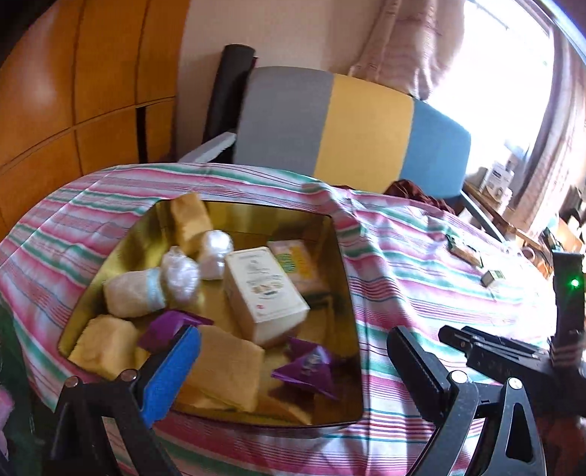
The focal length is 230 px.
**I'm wondering how far point column 185, row 285 is from point column 327, row 334. Give it in centimeters.**
16.2

**Estimate the camera's range to the cream box seen at column 265, row 292. Give it in centimeters. Not visible? Then just say "null".**
20.5

**More than 12 cm between the camera and the purple packet seen at column 164, row 328? Answer yes or no. Not visible? Then just say "null".**
Yes.

